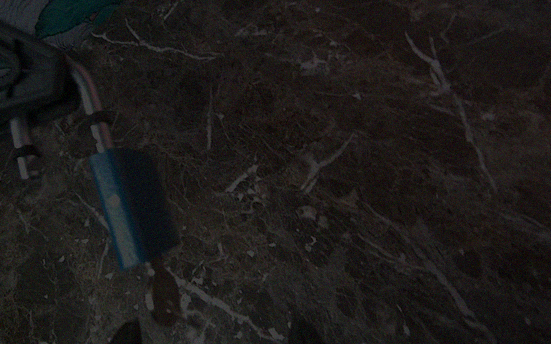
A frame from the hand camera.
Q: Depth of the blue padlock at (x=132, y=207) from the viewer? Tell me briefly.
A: 8.6 cm or so.
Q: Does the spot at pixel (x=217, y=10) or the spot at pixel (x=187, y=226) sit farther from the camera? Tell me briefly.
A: The spot at pixel (x=217, y=10) is further away.
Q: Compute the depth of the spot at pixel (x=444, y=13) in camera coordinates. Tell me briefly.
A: 35.3 cm, roughly.
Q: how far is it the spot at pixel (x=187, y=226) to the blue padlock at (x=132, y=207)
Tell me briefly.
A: It's about 22.2 cm.
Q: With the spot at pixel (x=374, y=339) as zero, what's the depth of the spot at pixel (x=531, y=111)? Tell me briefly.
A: 5.4 cm more distance.
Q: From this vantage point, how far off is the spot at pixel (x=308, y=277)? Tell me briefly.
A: Depth: 26.2 cm.
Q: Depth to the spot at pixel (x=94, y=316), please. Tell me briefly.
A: That's 27.6 cm.
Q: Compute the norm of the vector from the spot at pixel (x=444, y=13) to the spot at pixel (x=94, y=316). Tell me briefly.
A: Somewhere around 44.4 cm.
